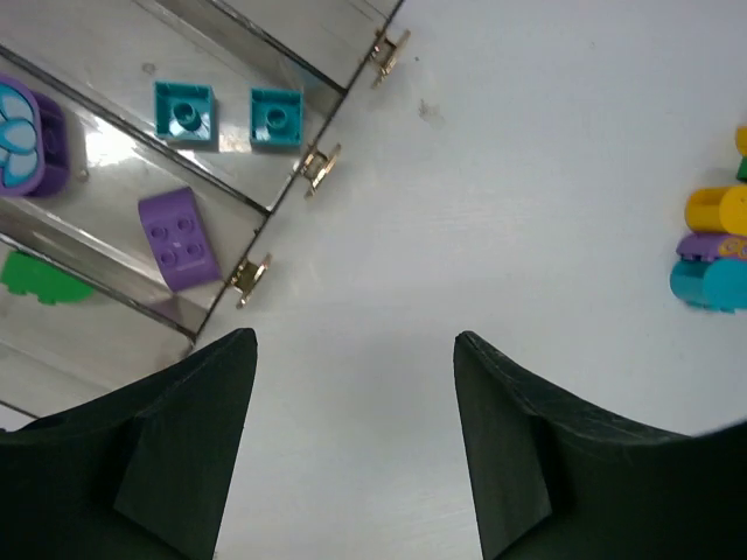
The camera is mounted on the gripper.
the purple brick at (177, 239) end-to-end length: 60 mm.
estimated depth of the purple brick at (177, 239): 273 mm.
the cyan flower at (22, 134) depth estimate: 240 mm.
object width the purple brick at (177, 239): 34 mm.
